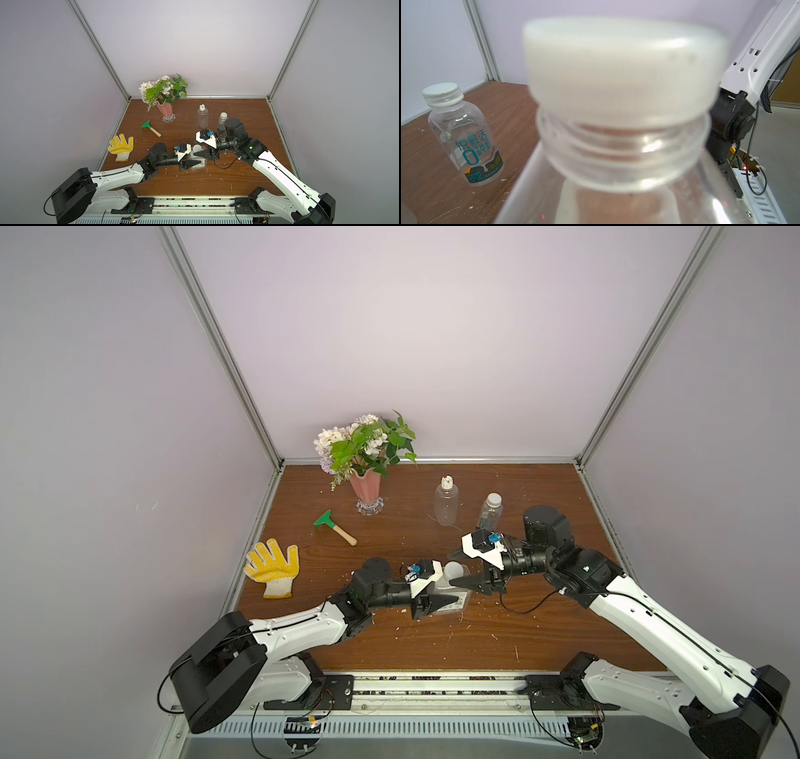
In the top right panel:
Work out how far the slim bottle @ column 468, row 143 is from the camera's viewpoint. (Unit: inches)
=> approximately 10.3 in
